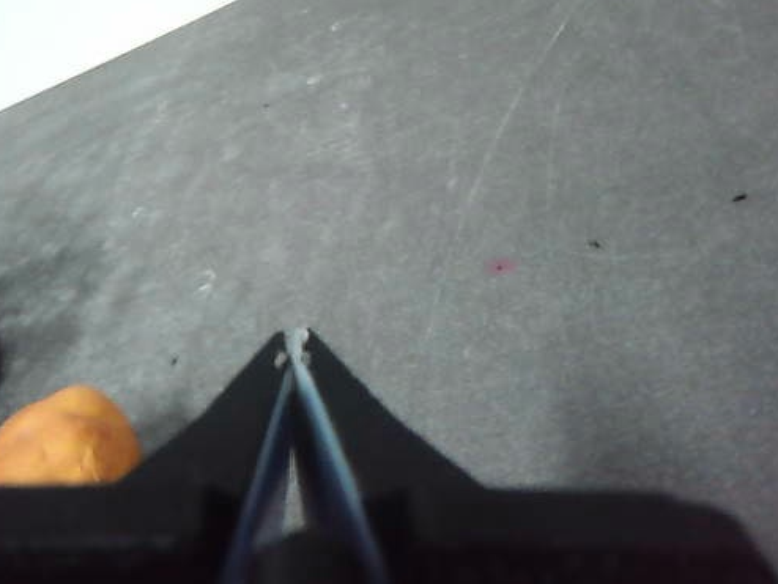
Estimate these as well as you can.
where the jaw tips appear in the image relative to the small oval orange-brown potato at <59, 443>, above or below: above
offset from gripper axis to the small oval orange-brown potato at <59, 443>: 7.4 centimetres to the left / 7.8 centimetres down
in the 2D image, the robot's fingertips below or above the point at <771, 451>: above
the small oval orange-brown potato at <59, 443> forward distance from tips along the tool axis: 6.9 centimetres
